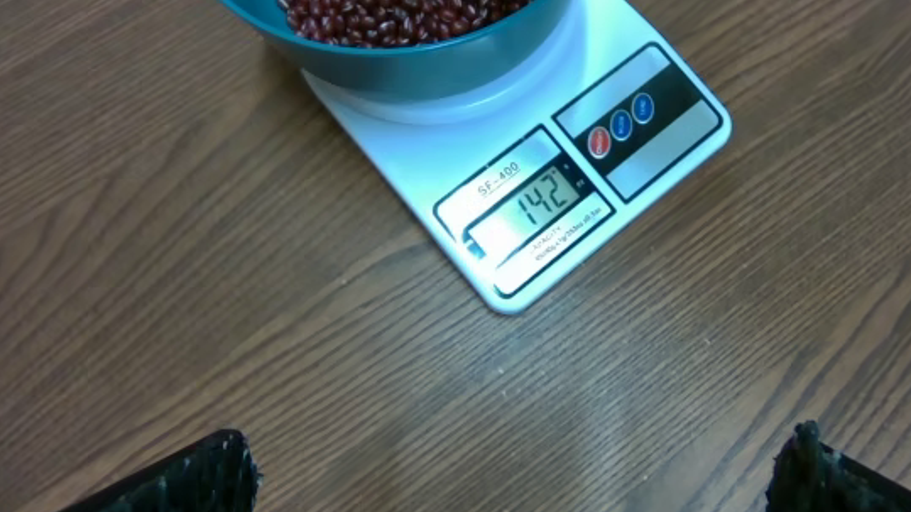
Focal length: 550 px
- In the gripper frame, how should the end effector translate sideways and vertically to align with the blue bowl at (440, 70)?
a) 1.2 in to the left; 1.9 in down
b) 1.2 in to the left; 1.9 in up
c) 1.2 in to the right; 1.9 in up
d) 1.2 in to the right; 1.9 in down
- b) 1.2 in to the left; 1.9 in up
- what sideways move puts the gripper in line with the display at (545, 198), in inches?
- 0.4 in to the right
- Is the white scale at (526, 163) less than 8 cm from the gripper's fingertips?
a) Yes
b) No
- b) No
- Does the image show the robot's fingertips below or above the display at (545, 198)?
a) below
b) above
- a) below
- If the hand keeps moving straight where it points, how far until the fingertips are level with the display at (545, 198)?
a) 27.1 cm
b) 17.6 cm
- b) 17.6 cm
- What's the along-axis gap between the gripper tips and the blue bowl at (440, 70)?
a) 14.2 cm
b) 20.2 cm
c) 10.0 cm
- a) 14.2 cm
